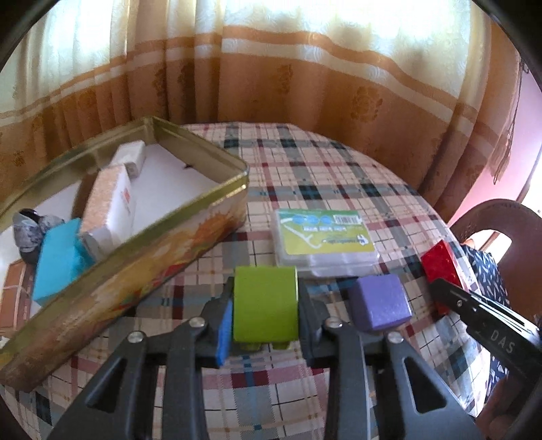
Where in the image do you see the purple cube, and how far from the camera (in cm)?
(379, 305), 11.5 cm

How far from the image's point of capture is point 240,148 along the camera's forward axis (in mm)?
262

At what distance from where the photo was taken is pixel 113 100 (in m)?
0.396

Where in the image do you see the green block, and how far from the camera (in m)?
(265, 301), 0.097 m

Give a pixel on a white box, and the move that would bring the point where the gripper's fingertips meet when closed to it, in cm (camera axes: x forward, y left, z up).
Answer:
(112, 210), offset (-2.6, 9.6, 4.8)

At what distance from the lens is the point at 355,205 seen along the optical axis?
209 mm

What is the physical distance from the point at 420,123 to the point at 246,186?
0.449 metres

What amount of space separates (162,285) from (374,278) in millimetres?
150

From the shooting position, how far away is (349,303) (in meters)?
0.135

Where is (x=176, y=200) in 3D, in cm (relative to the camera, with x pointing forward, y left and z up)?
(17.5, 8.0, 2.8)

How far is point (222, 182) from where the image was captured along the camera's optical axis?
0.603 feet

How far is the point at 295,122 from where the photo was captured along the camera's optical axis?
1.257ft

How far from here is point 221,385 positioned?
9.3 centimetres

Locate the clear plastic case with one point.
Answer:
(324, 239)

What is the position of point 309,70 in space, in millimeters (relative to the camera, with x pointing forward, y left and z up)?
(295, -84, 302)

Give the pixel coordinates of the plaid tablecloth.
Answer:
(325, 176)

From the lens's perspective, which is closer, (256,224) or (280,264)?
(280,264)

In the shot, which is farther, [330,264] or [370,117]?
[370,117]

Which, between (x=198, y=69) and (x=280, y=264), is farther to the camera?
(x=198, y=69)

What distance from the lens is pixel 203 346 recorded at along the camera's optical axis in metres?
0.068

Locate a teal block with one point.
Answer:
[59, 261]

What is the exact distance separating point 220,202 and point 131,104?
55.8 cm

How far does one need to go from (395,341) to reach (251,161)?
235mm
